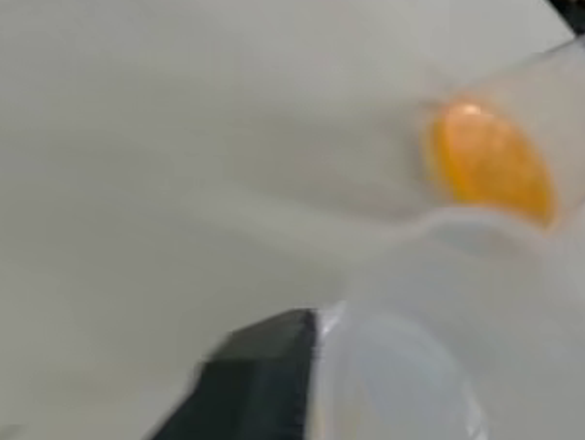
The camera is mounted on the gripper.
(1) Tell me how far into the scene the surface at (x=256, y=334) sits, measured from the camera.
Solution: 9.2 cm
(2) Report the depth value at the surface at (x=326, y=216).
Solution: 34.2 cm
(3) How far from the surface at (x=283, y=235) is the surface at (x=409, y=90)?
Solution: 14.9 cm
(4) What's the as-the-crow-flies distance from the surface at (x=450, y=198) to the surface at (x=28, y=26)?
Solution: 21.1 cm
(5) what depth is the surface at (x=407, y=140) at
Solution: 40.4 cm
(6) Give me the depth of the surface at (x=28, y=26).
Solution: 30.4 cm
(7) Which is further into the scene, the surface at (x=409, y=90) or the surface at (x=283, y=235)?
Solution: The surface at (x=409, y=90)
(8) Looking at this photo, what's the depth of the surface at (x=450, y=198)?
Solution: 39.9 cm
